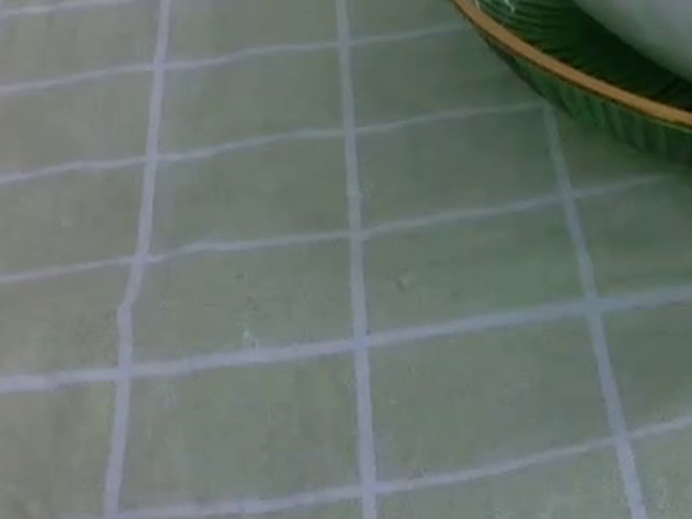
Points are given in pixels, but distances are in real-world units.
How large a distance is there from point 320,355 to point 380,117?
85 millimetres

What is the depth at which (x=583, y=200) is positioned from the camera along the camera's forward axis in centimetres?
35.1

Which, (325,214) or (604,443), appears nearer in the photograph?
(604,443)

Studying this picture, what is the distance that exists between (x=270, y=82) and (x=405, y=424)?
0.133 m

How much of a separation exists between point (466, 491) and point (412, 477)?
11 millimetres

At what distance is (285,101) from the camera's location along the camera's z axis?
40.2cm

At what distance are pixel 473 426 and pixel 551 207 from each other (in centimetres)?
6.9

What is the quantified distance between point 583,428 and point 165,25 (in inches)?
7.75

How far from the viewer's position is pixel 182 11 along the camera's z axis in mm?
445

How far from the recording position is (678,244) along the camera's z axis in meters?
0.333

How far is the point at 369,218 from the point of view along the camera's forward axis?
35.9cm

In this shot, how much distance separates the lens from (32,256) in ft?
1.210

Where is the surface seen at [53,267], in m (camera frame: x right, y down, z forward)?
(-0.064, 0.002, 0.364)

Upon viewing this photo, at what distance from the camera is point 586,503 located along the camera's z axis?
28.2 centimetres

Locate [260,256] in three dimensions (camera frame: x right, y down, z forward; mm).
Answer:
(-19, -1, 355)

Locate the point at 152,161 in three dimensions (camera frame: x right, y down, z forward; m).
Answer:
(-0.046, -0.023, 0.391)

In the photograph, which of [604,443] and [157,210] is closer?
[604,443]

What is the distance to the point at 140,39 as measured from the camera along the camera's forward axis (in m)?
0.437

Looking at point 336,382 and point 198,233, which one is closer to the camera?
point 336,382

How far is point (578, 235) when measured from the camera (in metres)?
0.341

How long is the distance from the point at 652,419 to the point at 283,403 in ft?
0.240
